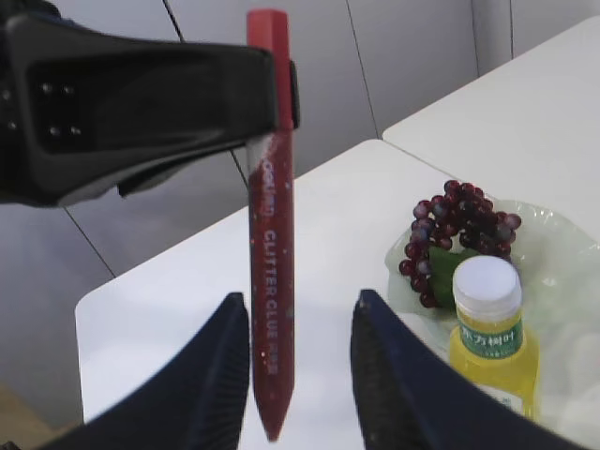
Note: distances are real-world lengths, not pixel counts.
Input: I'm wondering how far pixel (409,257) is from pixel (403,89). Reply in plain English.
Output: distance from pixel (403,89) to pixel (409,257) is roughly 0.954 metres
Input: If I'm looking through this camera, how far away is pixel (409,257)? Reply in plain English.
Output: Pixel (409,257) sits 0.535 metres from the camera.
Input: how far between pixel (317,289) and pixel (244,34)
Reply in plain English.
Output: As the crow flies, pixel (317,289) to pixel (244,34) is 0.711 metres.
Input: camera to pixel (487,428) distance pls
Reply in plain English.
Output: In camera coordinates, pixel (487,428) has a depth of 0.063 metres.
Input: Tell me the distance between the camera and pixel (244,34). Reply in plain English.
Output: The photo places pixel (244,34) at a depth of 1.085 metres.
Input: Would pixel (317,289) be more than 0.3 metres from the camera in this shot? Return a boolean.
Output: true
Input: Pixel (122,336) is how far from the camera? Reply in plain English.
Output: The scene depth at pixel (122,336) is 0.674 metres.
Input: Can you tell how far pixel (403,89) is from the camera? Reply in plain English.
Output: The camera's distance to pixel (403,89) comes out to 1.378 metres.
